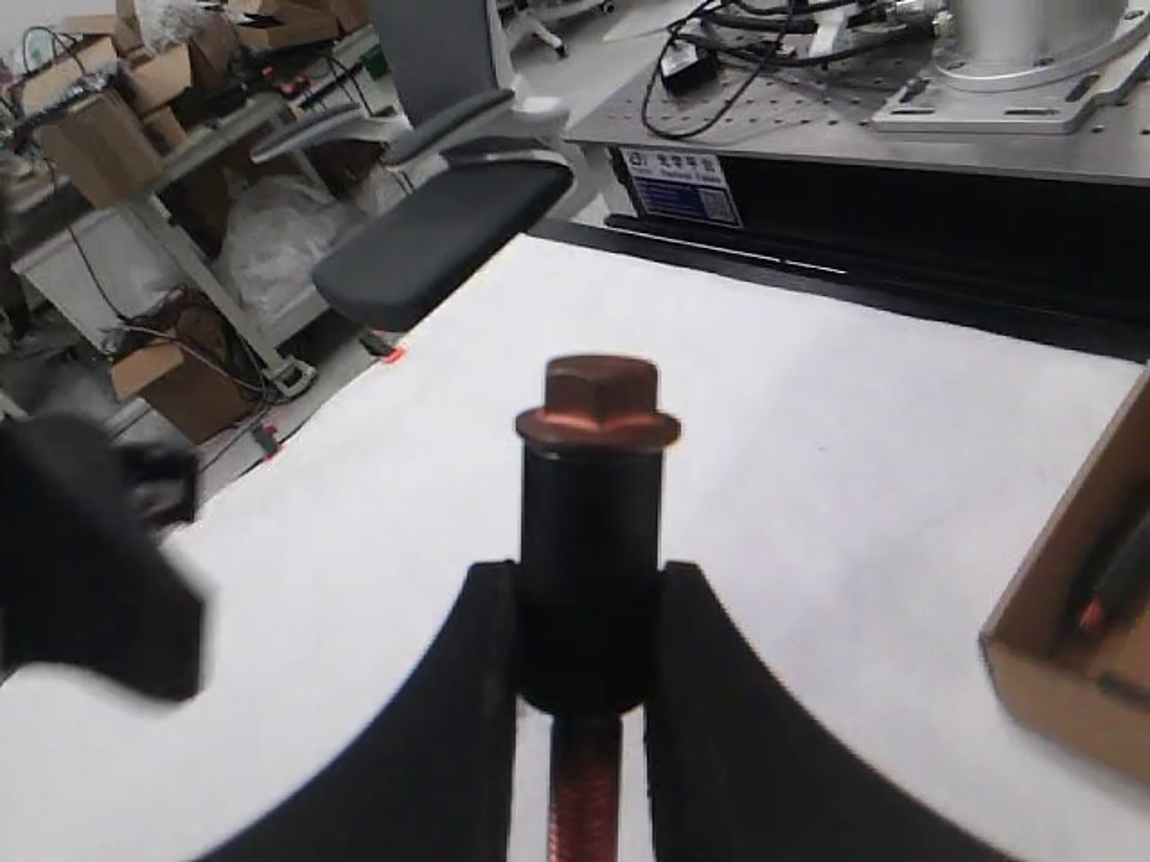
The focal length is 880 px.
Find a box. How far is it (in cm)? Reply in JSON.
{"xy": [97, 142], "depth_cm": 183.1}
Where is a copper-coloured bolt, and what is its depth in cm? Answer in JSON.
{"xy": [601, 404], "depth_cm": 10.7}
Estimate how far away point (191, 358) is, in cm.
217.3
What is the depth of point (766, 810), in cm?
7.1
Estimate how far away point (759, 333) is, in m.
0.555
